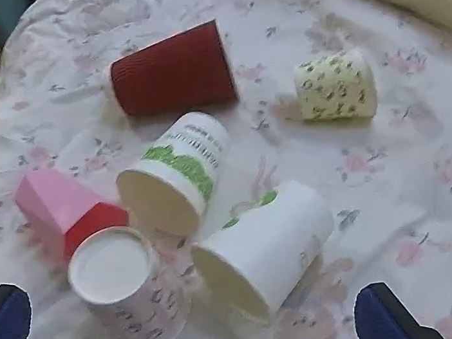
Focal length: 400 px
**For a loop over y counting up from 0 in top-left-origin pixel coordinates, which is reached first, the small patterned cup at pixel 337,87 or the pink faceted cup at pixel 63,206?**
the small patterned cup

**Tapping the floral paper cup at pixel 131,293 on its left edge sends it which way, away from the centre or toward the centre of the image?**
toward the centre

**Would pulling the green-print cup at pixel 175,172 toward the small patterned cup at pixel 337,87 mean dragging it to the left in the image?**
no

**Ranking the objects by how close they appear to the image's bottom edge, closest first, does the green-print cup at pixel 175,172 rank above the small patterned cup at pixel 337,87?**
yes

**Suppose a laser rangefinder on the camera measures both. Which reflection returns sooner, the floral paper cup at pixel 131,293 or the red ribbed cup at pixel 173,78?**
the floral paper cup

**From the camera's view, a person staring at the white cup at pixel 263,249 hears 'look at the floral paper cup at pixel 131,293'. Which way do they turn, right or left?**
left

